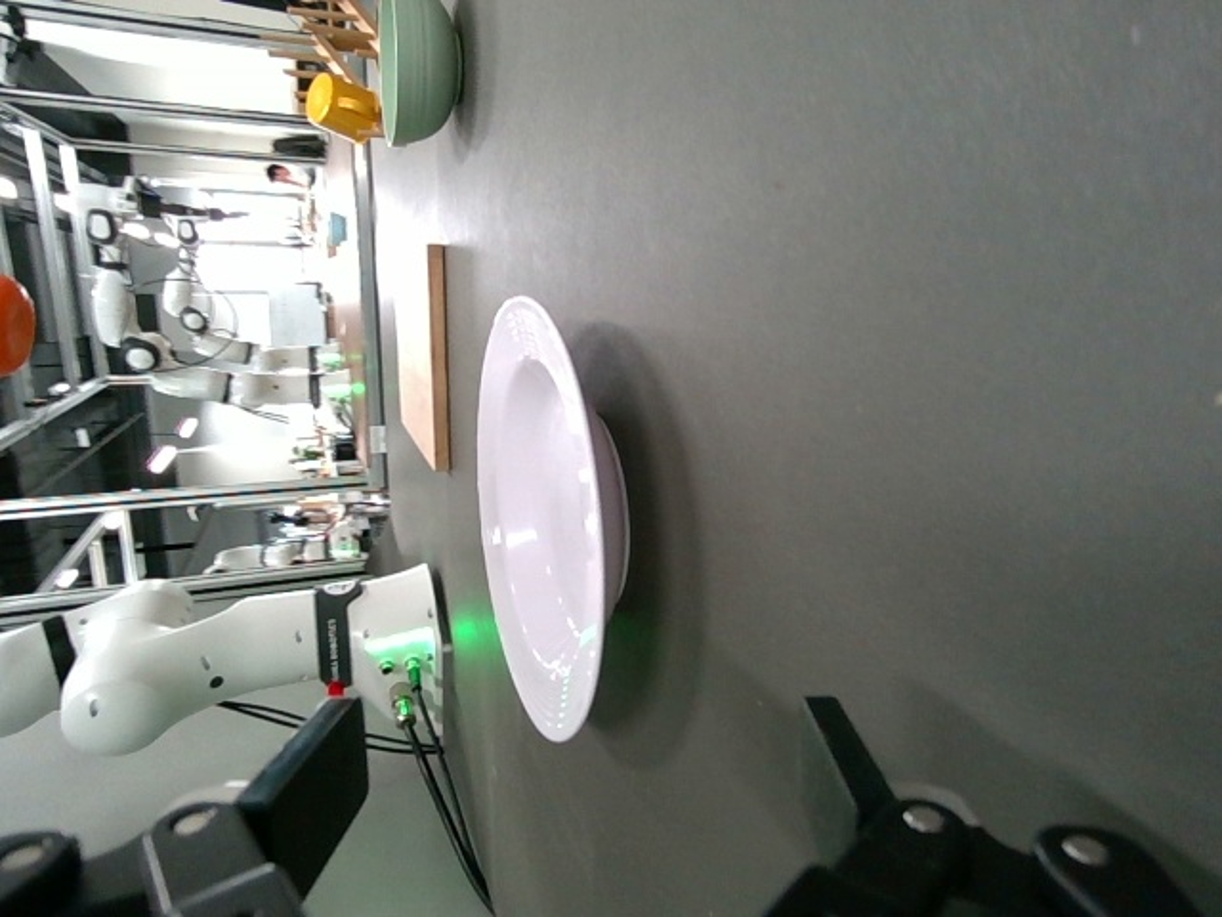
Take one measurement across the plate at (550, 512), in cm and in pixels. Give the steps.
Physical size ≈ 19.0 cm
Edge pixels: (539, 305), (570, 737)
Size in pixels = √((570 - 539)² + (737 - 305)²) = 433 px
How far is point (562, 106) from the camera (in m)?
0.390
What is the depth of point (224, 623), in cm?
85.0
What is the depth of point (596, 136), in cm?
34.7
